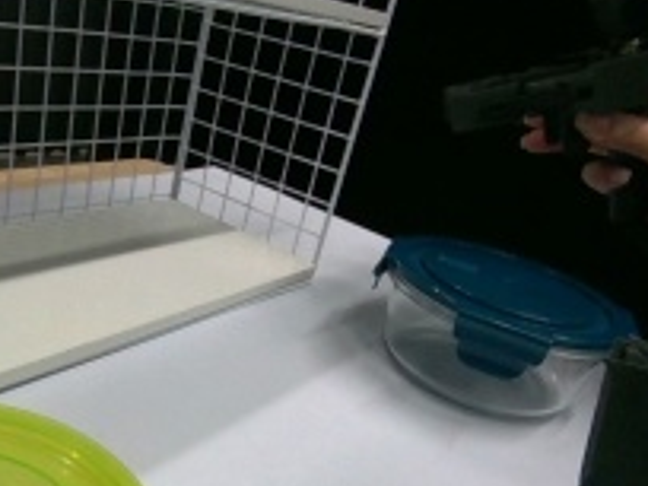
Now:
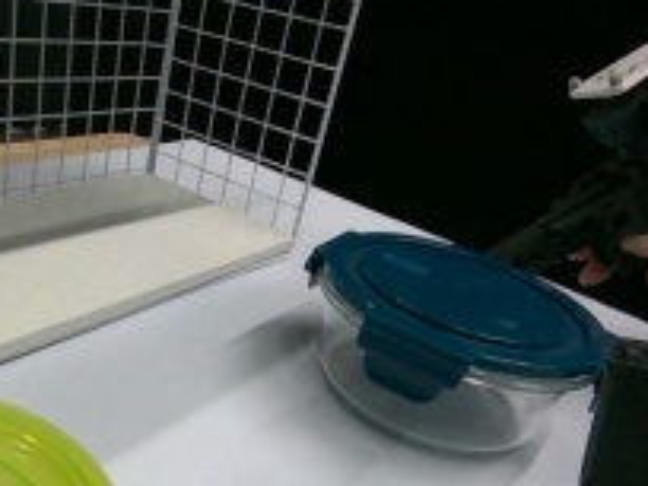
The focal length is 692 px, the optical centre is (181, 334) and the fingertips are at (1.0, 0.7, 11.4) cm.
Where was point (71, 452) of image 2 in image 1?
[107, 465]
